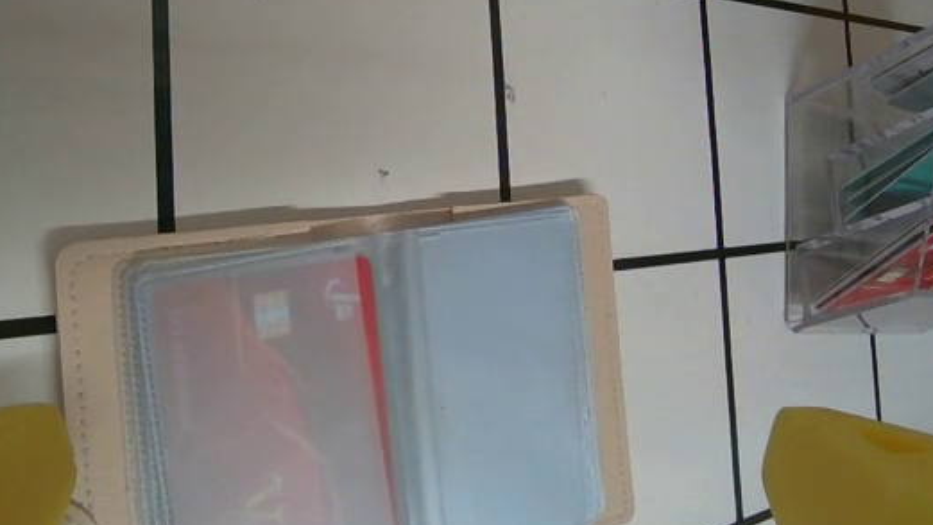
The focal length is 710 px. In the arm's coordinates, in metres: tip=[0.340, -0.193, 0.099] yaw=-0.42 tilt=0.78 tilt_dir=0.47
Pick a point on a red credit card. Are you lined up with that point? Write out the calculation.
Red credit card: pixel (265, 343)
Going straight down, the gripper lands at: (230, 364)
Error right in the image ≈ 0.009 m
Error up in the image ≈ 0.005 m
Image right, in the arm's axes = (cos(yaw), sin(yaw)) = (cos(-0.42), sin(-0.42)) = (0.913, -0.408)
Image up, in the arm's axes = (-sin(yaw), cos(yaw)) = (0.408, 0.913)
Move = error right × image right + error up × image up = 0.009 × (0.913, -0.408) + 0.005 × (0.408, 0.913) = (0.010, 0.001) m
Target = tip + move = (0.340, -0.193) + (0.010, 0.001) = (0.350, -0.192) m
Length of the move = √(0.010² + 0.001²) = 0.010 m
Lined up (within 0.02 m)? 0.010 < 0.02, so yes
